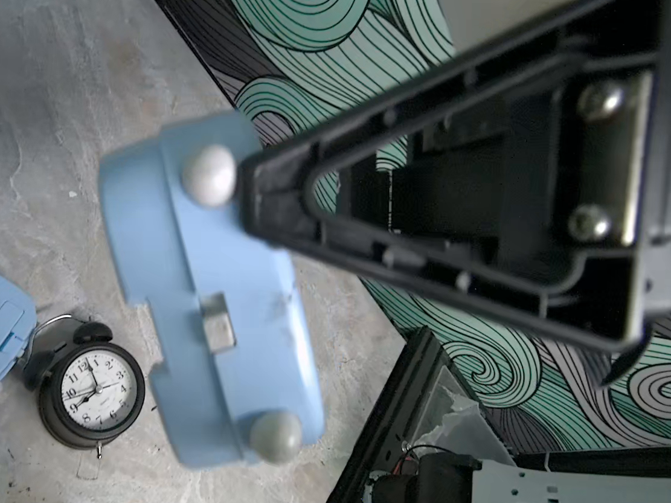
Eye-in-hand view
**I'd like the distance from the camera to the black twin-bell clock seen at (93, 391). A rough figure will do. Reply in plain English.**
From where the picture was taken, the black twin-bell clock seen at (93, 391) is about 32 cm away.

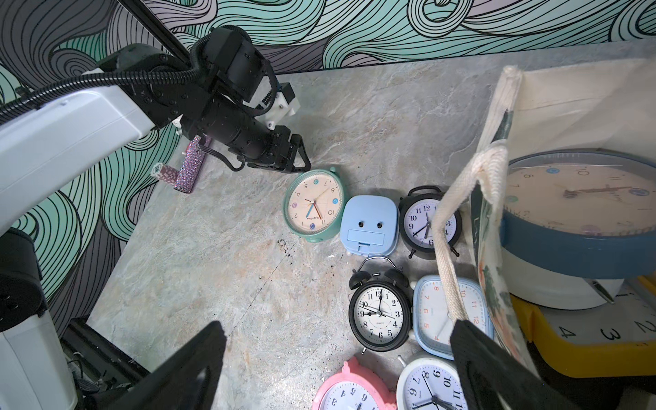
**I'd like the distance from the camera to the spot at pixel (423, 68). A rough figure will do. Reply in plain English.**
From where the picture was taken, the spot at pixel (423, 68) is about 49 cm away.

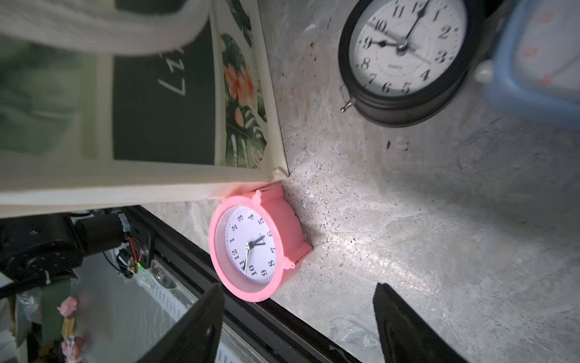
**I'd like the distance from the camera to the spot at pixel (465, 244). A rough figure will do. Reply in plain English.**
From where the picture was taken, the spot at pixel (465, 244) is about 16 cm away.

